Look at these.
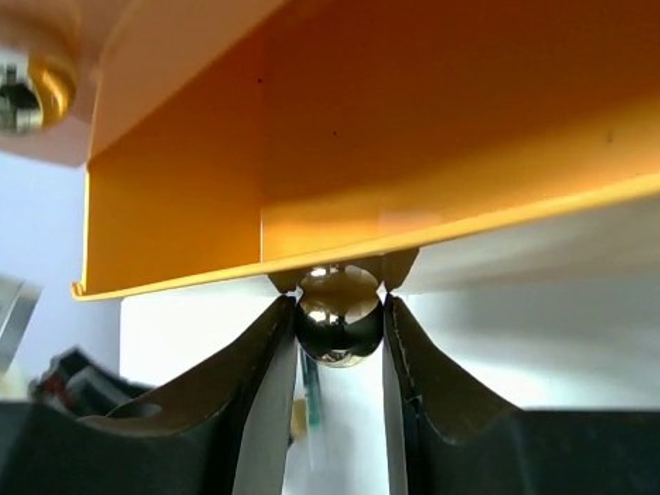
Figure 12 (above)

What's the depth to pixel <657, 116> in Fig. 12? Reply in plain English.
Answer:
Pixel <657, 116> in Fig. 12 is at a depth of 12.7 cm.
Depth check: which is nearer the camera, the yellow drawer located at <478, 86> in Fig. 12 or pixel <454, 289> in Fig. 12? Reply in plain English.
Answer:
Between the yellow drawer located at <478, 86> in Fig. 12 and pixel <454, 289> in Fig. 12, the one more in the foreground is the yellow drawer located at <478, 86> in Fig. 12.
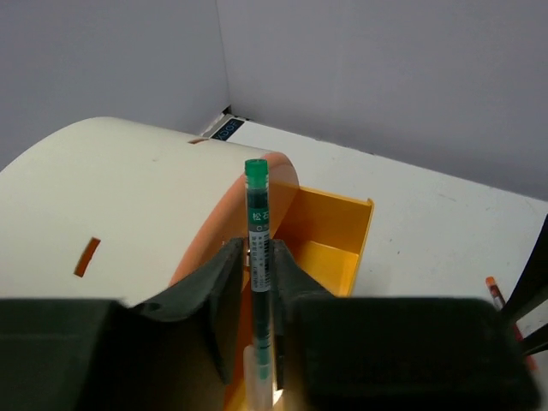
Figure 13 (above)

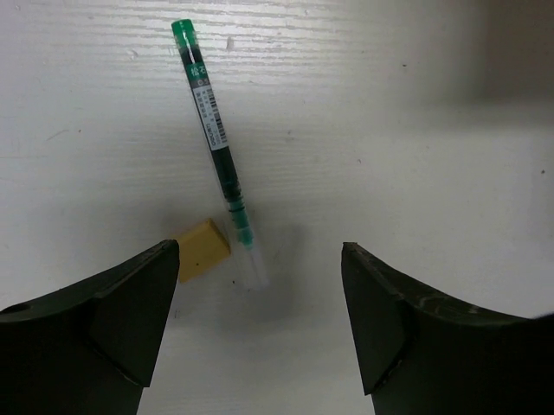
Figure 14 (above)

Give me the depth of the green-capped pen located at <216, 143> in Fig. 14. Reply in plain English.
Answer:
The range from the camera to the green-capped pen located at <216, 143> in Fig. 14 is 16.7 cm.
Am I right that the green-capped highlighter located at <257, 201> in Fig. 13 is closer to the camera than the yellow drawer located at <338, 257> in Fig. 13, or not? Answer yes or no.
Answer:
yes
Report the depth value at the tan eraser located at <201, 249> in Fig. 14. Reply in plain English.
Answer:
Relative to the camera, the tan eraser located at <201, 249> in Fig. 14 sits at a depth of 17.9 cm.
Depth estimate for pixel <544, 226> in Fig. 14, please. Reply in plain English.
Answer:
Seen from the camera, pixel <544, 226> in Fig. 14 lies at a depth of 22.0 cm.
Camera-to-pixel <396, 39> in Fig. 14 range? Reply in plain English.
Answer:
The range from the camera to pixel <396, 39> in Fig. 14 is 17.0 cm.
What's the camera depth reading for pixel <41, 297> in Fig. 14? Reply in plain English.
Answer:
The camera depth at pixel <41, 297> in Fig. 14 is 8.5 cm.
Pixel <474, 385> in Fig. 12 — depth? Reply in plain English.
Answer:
Pixel <474, 385> in Fig. 12 sits 8.7 cm from the camera.
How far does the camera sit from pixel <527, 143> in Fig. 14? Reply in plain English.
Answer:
In camera coordinates, pixel <527, 143> in Fig. 14 has a depth of 19.9 cm.
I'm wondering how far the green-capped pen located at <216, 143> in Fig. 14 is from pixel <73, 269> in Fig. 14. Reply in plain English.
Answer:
A string stretched from pixel <73, 269> in Fig. 14 to the green-capped pen located at <216, 143> in Fig. 14 would measure 10.6 cm.
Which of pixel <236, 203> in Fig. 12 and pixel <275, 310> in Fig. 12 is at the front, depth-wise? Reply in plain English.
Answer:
Weighing pixel <236, 203> in Fig. 12 against pixel <275, 310> in Fig. 12 for camera distance, the nearer is pixel <275, 310> in Fig. 12.
